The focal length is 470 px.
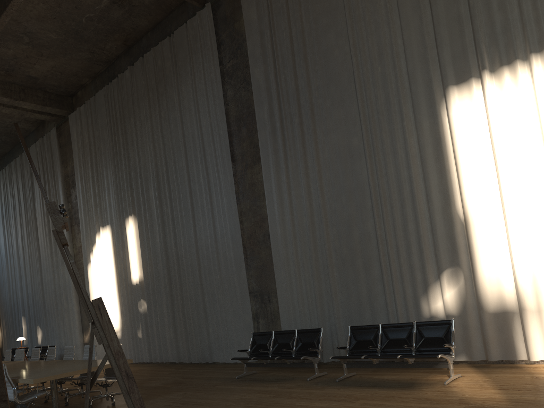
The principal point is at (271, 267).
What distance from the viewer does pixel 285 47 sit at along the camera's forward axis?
9.72 metres

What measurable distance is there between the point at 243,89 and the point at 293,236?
3.82 m

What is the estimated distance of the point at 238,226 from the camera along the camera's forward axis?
10853 millimetres

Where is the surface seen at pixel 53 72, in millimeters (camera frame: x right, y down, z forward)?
(-6842, -6106, 14647)

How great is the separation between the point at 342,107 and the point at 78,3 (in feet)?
25.1

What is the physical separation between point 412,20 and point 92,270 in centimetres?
1203

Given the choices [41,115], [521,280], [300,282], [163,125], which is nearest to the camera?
[521,280]

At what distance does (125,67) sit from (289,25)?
6613 millimetres

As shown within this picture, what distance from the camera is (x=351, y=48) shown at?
28.1 feet

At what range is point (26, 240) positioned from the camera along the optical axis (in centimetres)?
1917

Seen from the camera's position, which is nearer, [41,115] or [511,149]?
[511,149]

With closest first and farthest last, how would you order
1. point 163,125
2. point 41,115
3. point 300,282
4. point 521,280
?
1. point 521,280
2. point 300,282
3. point 163,125
4. point 41,115

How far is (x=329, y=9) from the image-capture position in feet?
29.3

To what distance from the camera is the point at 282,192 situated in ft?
32.6

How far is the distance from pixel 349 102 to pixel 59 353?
566 inches

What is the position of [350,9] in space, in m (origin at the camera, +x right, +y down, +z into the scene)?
(1.45, -4.76, 8.62)

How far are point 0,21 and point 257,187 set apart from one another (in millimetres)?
7345

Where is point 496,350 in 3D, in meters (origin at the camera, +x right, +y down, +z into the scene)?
(3.43, 1.28, 7.12)

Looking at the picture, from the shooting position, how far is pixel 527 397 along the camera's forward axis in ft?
17.2

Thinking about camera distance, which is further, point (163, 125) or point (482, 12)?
point (163, 125)

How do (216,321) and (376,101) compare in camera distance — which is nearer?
(376,101)

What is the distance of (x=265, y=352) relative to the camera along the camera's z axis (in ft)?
30.1

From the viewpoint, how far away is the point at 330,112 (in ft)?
29.5
